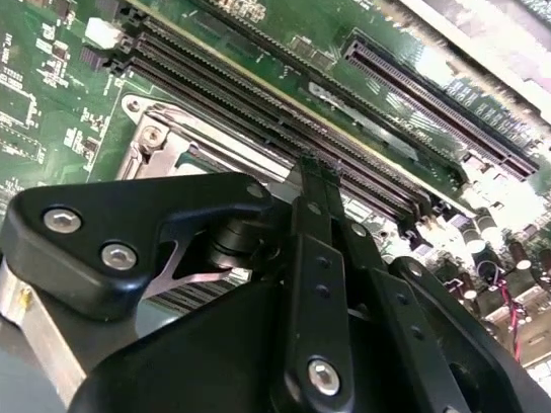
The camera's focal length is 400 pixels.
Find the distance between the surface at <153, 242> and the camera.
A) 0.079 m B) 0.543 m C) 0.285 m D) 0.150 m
A
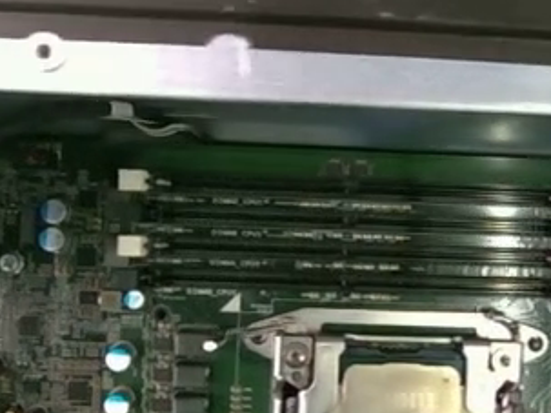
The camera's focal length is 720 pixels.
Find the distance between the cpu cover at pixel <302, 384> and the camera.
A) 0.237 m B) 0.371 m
A
